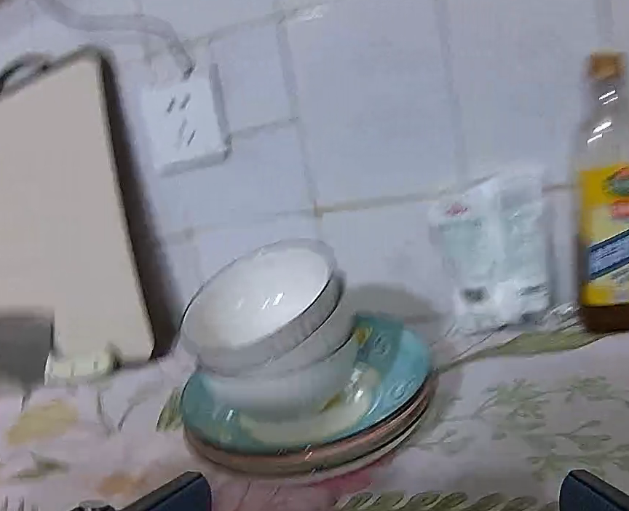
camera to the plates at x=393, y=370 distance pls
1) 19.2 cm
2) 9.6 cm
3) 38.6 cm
3
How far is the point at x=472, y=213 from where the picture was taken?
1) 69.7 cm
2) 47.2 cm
2
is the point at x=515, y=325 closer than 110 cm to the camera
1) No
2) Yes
2
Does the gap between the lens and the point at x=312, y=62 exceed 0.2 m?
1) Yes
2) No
1
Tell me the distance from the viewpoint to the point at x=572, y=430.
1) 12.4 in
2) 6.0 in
1
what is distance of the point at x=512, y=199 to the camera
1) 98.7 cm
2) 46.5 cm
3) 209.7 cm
2
